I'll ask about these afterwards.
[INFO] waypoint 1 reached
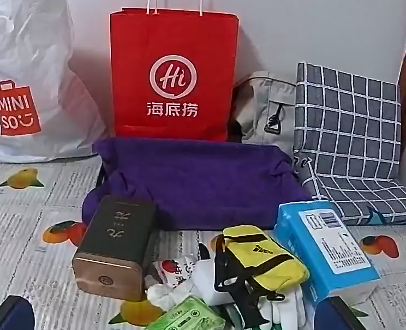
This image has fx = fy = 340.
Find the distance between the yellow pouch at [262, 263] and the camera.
343 mm from the camera.
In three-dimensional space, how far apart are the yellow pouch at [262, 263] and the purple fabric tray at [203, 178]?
Just about 278 mm.
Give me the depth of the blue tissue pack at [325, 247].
About 403 mm.
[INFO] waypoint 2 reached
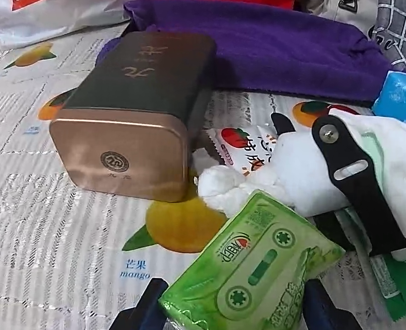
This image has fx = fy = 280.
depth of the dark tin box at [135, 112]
Depth: 139 mm.
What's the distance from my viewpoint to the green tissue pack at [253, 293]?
Approximately 95 mm.
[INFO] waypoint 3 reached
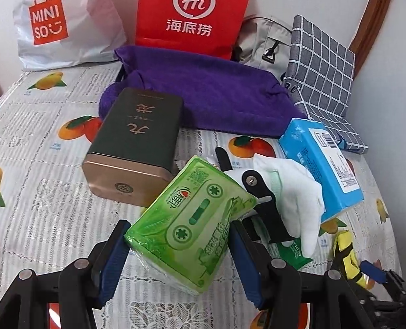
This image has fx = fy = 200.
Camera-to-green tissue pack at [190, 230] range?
102 mm or so.
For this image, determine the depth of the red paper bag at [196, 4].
Roughly 319 mm from the viewpoint.
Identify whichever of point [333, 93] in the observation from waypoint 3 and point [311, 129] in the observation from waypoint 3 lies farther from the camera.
Point [333, 93] in the observation from waypoint 3.
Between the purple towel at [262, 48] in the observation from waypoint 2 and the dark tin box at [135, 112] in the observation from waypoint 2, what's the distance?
Roughly 252 mm.
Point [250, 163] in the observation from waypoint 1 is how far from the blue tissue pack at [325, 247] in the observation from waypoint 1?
About 274 mm.
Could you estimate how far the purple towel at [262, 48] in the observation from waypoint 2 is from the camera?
About 331 mm.
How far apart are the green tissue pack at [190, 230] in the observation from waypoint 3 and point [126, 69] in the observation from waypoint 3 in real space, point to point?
Best guess: 315 mm.
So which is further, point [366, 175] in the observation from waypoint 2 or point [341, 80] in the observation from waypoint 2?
Point [341, 80] in the observation from waypoint 2, by depth.
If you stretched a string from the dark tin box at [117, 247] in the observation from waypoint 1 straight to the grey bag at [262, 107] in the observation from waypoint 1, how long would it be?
I get 433 mm.
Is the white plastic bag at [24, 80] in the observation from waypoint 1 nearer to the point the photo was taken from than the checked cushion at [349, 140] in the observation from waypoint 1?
Yes
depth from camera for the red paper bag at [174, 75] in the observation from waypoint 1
The camera is 601 mm from the red paper bag at [174, 75] in the observation from waypoint 1.
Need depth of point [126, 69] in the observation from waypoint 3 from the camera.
308 mm or so.
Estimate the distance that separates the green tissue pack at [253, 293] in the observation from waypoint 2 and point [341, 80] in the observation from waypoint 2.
Close to 235 mm.
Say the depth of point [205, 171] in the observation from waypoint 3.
I'd estimate 127 mm.
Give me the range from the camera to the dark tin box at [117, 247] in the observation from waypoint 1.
Approximately 361 mm.
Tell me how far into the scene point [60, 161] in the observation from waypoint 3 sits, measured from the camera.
About 203 mm from the camera.
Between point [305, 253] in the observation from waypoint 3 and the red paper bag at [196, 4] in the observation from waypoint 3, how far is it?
About 465 mm.
